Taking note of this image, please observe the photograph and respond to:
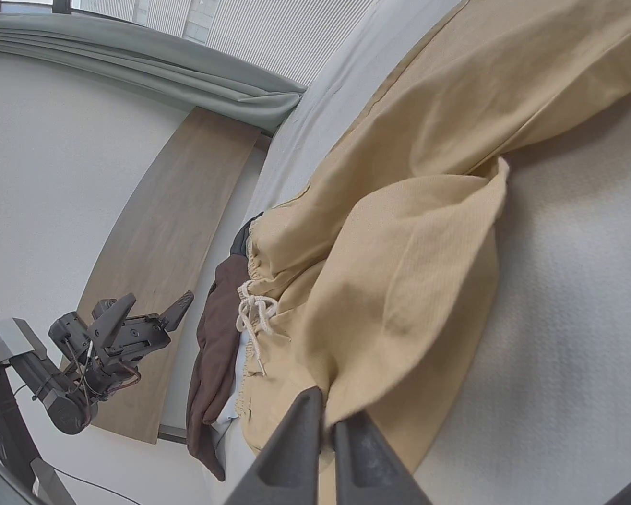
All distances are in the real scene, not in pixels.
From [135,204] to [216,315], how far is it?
2.484ft

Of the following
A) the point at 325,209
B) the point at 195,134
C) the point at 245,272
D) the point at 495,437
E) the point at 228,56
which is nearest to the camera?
the point at 495,437

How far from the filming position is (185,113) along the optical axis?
3.703ft

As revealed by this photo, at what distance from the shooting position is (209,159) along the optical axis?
1.083 meters

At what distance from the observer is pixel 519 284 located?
80 mm

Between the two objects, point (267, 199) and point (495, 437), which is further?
point (267, 199)

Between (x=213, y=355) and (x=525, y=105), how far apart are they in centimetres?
46.1

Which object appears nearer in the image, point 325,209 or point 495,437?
point 495,437

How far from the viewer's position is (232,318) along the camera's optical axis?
38.3 centimetres

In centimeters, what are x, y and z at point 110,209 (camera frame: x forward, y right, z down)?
(82.6, -82.6, -17.9)

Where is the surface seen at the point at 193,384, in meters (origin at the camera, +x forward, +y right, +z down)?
(0.441, -0.251, 0.267)

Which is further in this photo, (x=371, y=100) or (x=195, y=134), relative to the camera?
(x=195, y=134)

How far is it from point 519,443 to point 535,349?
0.035 metres

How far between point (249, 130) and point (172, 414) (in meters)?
1.325

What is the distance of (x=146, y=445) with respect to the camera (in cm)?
61.8

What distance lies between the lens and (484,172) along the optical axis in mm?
96

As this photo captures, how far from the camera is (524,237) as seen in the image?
83 mm

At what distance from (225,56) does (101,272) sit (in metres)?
1.039

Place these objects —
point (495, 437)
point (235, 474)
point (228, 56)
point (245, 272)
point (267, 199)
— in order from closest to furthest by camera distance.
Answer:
1. point (495, 437)
2. point (235, 474)
3. point (245, 272)
4. point (267, 199)
5. point (228, 56)

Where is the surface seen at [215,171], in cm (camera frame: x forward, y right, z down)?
(107.9, -46.3, -37.3)

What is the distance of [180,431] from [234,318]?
0.679 meters

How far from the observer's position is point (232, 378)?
34.2 cm

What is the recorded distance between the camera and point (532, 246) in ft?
0.261
